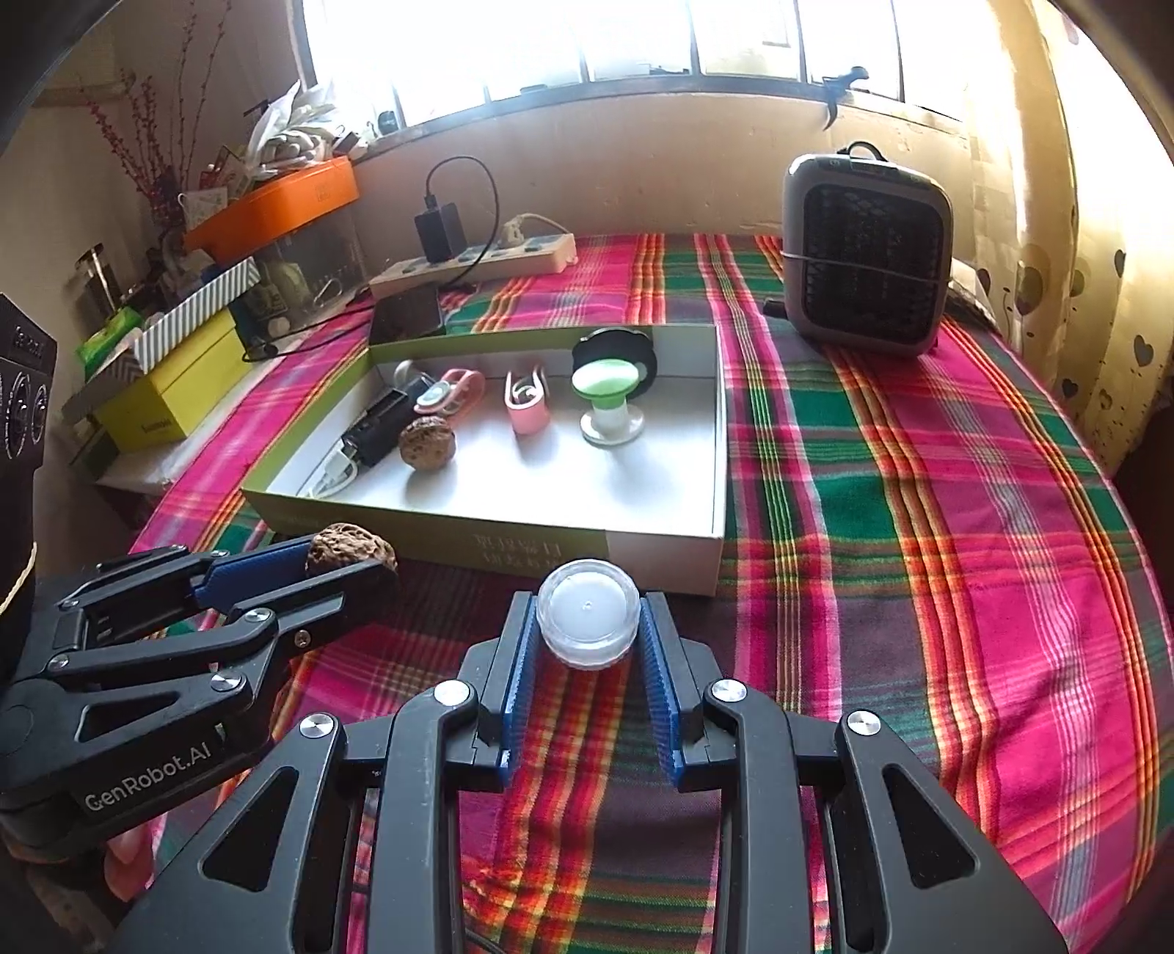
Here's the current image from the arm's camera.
11 mm: is the white round container at (588,604) wider than that? Return JSON.
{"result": true}
Report the depth value at the white round container at (588,604). Measure in mm. Return JSON.
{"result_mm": 113}
Out of the orange bin at (312,194) and the walnut at (425,442), which is closer in? Return JSON.
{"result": "walnut"}
